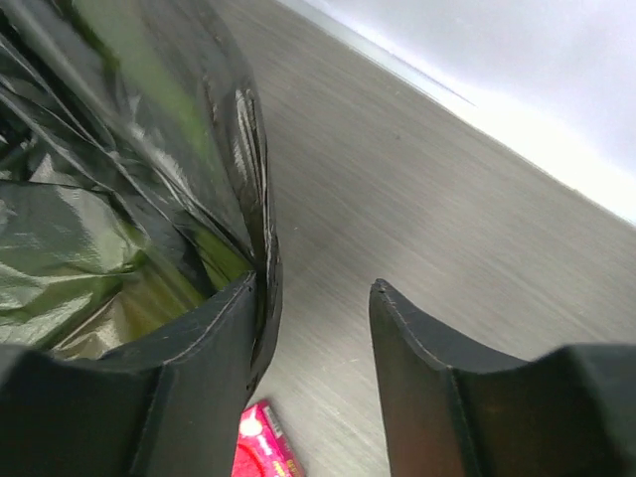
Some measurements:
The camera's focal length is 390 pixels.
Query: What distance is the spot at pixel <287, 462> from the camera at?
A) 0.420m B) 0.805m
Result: A
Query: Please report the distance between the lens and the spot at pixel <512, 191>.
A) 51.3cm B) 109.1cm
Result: A
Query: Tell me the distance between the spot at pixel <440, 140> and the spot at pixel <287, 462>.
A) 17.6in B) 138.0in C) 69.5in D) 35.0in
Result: A
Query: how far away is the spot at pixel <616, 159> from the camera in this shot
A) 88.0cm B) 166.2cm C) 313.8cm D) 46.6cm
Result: D
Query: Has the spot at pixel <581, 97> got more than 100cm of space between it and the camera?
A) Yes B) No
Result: B
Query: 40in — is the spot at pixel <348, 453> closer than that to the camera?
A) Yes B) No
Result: A
